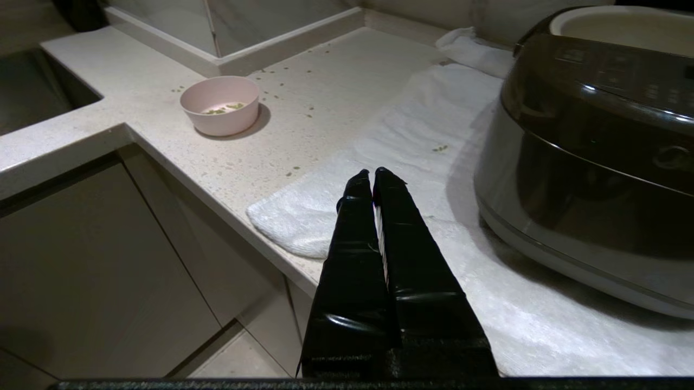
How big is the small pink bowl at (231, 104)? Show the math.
Real size ~ 12.0 cm
Edge pixels: (184, 110), (258, 101)
Size in pixels = sqrt((258 - 184)**2 + (110 - 101)**2) = 75 px
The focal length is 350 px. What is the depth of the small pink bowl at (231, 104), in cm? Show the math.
Distance = focal length * real size / size in pixels = 350 * 12.0 / 75 = 56.0 cm
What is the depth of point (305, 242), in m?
0.373
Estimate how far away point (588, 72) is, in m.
0.230
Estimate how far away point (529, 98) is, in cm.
25.1
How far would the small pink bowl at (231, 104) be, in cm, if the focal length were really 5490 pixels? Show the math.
Distance = focal length * real size / size in pixels = 5490 * 12.0 / 75 = 878.4 cm
